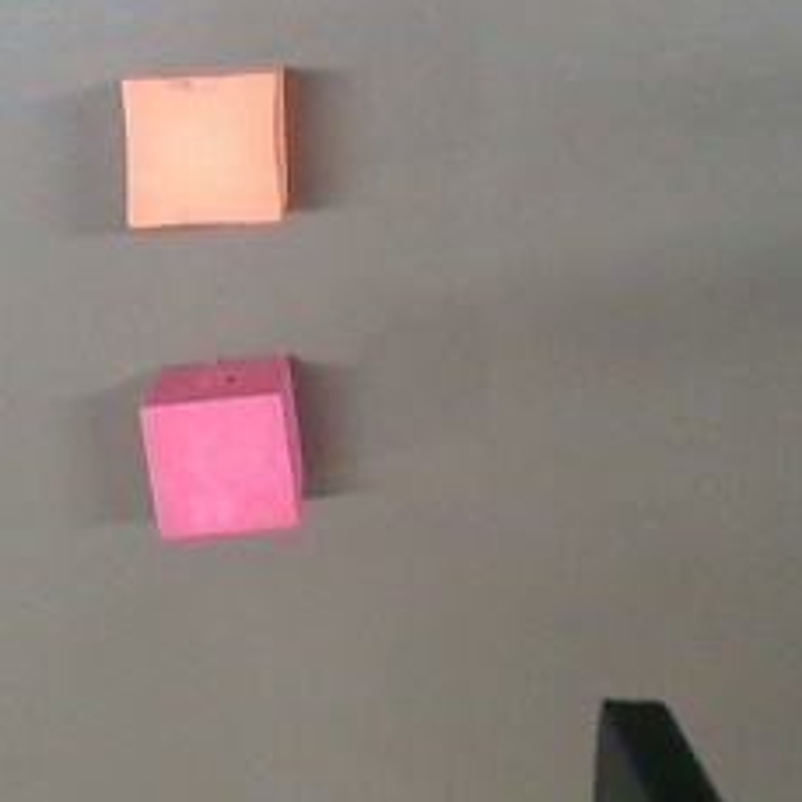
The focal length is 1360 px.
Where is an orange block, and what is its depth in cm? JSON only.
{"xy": [208, 134], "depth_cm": 54.3}
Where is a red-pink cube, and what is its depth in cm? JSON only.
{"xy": [215, 415], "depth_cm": 56.2}
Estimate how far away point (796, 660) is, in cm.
63.4
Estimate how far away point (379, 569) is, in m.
0.635
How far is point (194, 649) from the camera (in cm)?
64.7
